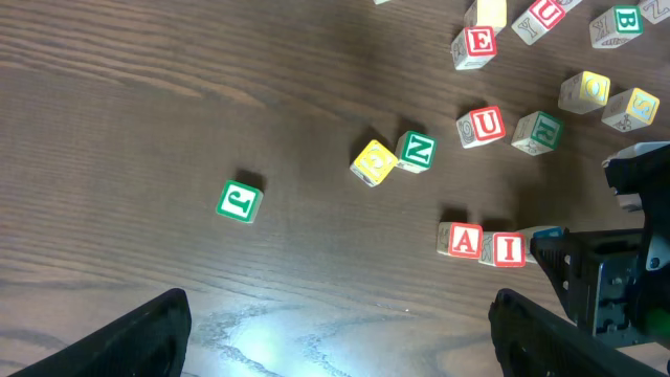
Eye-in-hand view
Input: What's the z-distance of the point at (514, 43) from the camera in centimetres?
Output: about 36.4 cm
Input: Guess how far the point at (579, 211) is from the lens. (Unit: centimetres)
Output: about 35.1 cm
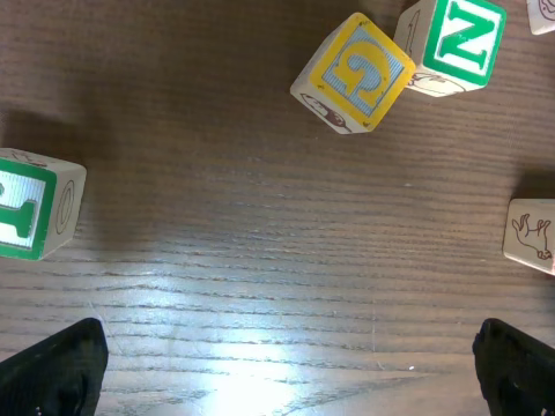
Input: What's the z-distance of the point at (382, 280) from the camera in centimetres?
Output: about 17.7 cm
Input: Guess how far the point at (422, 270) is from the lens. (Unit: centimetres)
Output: about 18.0 cm
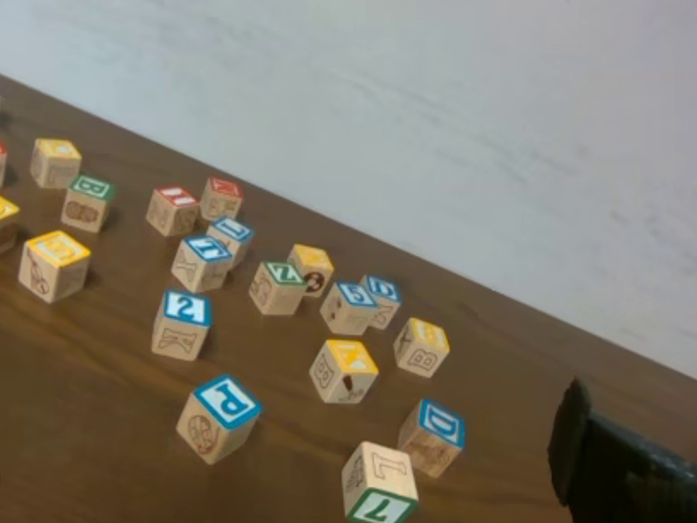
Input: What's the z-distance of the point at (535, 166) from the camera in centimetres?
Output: about 60.0 cm
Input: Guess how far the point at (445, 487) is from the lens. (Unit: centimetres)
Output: about 36.1 cm
